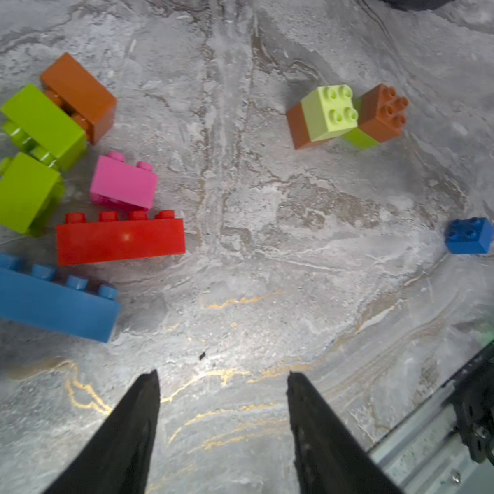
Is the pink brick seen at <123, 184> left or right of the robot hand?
My answer: left.
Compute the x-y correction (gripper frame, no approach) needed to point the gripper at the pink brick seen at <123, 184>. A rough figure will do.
Move 5 cm left and 4 cm up.
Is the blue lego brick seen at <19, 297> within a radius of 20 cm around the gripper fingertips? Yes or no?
Yes
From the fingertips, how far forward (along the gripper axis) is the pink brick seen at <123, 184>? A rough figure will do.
Roughly 8 cm ahead of the tips.
